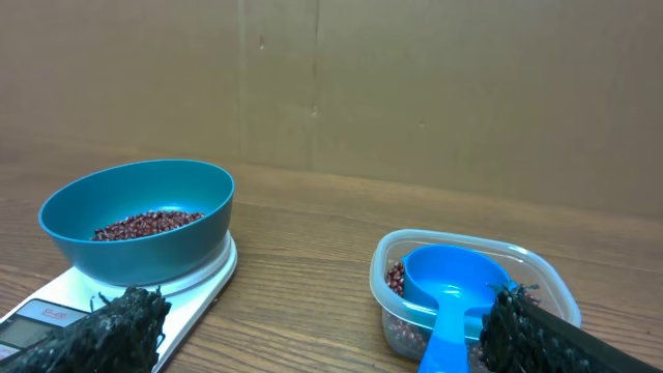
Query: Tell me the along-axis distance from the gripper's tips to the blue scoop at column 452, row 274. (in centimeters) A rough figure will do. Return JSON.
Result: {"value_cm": 19}
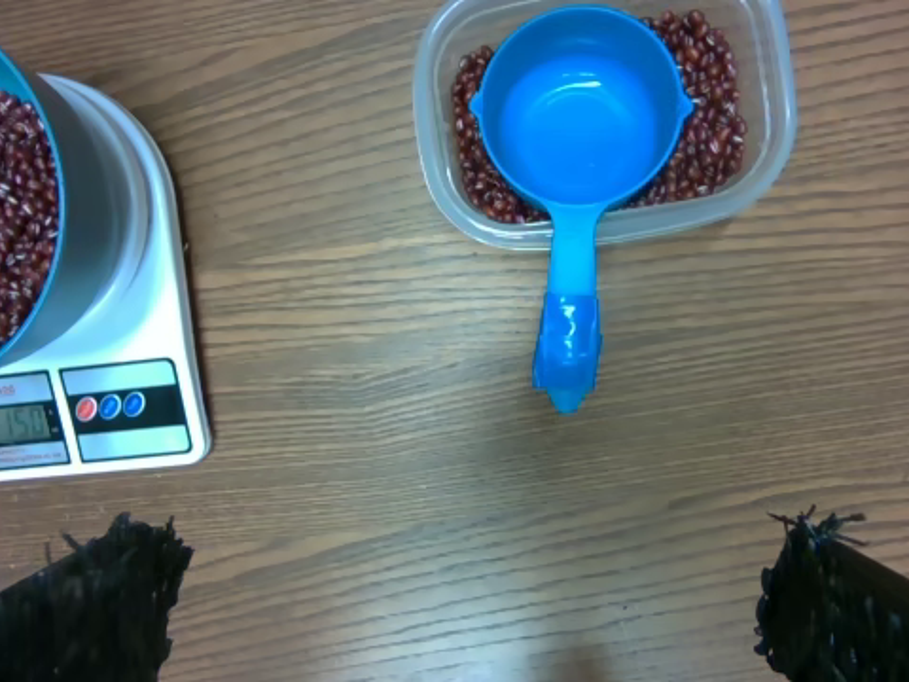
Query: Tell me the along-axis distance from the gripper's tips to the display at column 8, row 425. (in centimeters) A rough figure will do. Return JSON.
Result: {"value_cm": 22}
